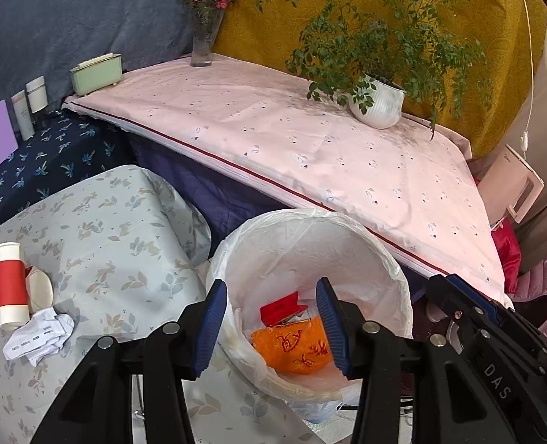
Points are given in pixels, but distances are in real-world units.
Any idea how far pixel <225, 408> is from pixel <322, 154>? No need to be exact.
41 cm.
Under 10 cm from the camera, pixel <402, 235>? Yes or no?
No.
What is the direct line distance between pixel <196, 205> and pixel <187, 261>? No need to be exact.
47 cm.
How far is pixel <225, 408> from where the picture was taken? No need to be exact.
16 cm.
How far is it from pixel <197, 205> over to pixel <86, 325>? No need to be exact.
57 cm.
